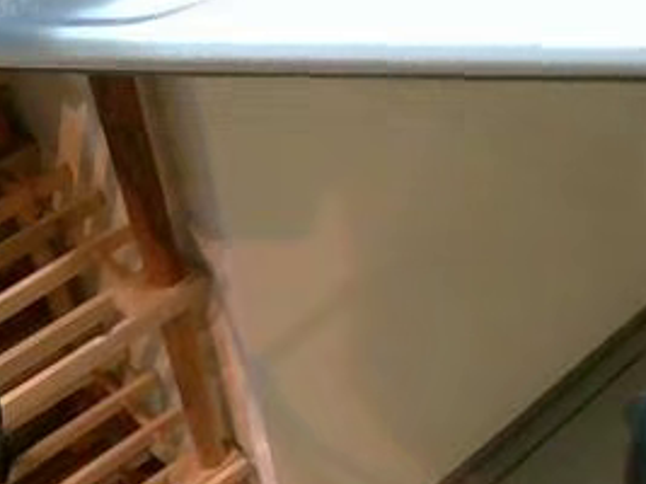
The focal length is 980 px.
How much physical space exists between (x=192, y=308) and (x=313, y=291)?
3.20 inches

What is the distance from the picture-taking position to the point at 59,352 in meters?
0.594

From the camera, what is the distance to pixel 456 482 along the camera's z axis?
92.7 cm

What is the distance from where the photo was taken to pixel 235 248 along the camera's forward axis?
56.5cm

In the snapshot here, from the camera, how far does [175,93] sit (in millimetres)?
489

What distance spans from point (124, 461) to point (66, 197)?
0.711 ft

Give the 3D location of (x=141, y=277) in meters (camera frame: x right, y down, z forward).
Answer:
(-0.111, 0.022, 0.590)

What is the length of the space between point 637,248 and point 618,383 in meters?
0.135

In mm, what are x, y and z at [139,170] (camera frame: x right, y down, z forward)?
(-102, -39, 538)

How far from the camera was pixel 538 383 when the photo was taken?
912 millimetres

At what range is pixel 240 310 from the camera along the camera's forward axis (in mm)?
593

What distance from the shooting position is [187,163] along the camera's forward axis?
52.7 cm

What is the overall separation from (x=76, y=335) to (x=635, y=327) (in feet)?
1.987

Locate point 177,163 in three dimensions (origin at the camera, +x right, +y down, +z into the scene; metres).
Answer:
(-0.079, -0.042, 0.530)

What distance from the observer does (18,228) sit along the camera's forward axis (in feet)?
2.109

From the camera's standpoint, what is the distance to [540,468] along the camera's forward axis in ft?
3.009
